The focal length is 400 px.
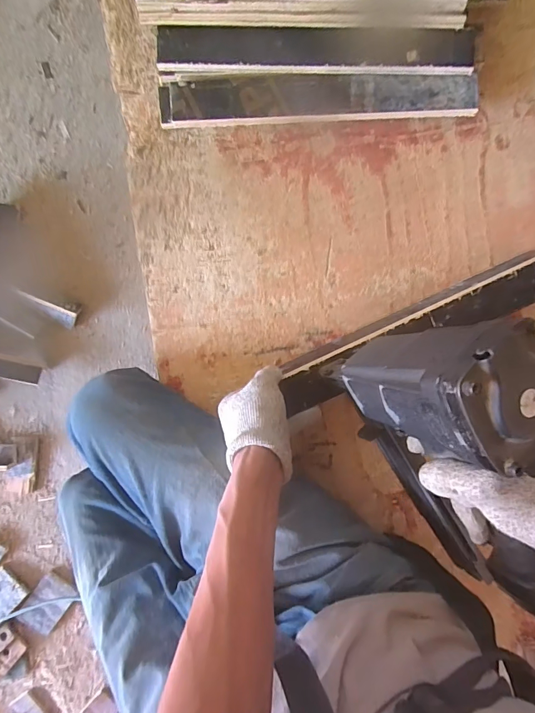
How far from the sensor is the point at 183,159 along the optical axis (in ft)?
1.67

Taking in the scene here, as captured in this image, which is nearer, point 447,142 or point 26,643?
point 447,142

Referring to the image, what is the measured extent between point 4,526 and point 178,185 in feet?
3.85

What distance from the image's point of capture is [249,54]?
46.6cm

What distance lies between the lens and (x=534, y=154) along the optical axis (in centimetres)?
51.2

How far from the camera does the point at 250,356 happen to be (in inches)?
20.52

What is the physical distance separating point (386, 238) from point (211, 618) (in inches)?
17.72

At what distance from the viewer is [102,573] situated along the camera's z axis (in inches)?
20.75

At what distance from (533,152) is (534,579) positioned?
19.53 inches

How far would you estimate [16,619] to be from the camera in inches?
45.83

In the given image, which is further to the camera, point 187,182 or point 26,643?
point 26,643

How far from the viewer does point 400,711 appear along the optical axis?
30.4 centimetres

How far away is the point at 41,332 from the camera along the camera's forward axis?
111.9cm

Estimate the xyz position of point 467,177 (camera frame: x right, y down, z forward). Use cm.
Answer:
(25.6, -22.9, 51.2)

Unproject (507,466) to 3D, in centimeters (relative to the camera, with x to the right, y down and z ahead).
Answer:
(13.7, 6.3, 22.9)

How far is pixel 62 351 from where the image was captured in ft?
3.72

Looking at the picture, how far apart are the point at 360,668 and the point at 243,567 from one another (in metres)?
0.13

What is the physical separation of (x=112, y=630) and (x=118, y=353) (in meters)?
0.80

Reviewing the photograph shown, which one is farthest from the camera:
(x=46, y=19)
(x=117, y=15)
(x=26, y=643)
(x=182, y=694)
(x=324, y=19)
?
(x=26, y=643)

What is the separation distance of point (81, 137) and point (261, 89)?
85.5 cm

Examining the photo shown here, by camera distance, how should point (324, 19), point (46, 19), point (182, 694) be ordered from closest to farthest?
1. point (182, 694)
2. point (324, 19)
3. point (46, 19)

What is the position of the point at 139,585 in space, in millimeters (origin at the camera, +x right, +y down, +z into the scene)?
(-158, 282, 493)
